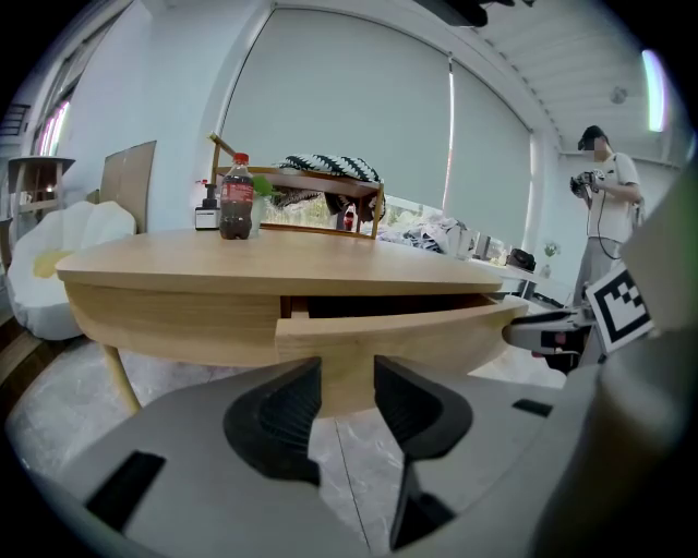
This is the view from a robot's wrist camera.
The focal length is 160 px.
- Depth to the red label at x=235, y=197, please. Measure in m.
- Around 0.238 m.
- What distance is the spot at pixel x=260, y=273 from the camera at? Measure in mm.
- Estimated at 126 mm.
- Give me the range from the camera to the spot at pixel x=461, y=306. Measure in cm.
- The spot at pixel x=461, y=306 sits about 30.0 cm away.
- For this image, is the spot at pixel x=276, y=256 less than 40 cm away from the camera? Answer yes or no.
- yes
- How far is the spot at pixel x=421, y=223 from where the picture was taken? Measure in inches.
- The camera is 49.7 in from the spot at pixel x=421, y=223.
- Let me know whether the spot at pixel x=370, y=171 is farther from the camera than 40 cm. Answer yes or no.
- yes
